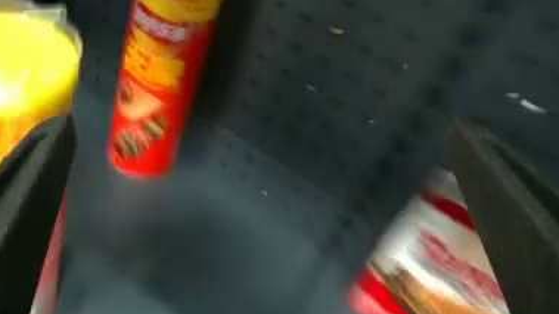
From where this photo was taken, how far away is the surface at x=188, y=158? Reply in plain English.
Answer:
0.513 m from the camera.
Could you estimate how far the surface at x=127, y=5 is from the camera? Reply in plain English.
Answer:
That's 0.457 m.
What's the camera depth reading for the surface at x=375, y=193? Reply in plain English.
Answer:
Roughly 0.468 m from the viewpoint.
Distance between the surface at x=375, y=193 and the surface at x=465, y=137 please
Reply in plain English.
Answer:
Just about 0.353 m.
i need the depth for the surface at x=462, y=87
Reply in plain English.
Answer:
Looks like 0.390 m.
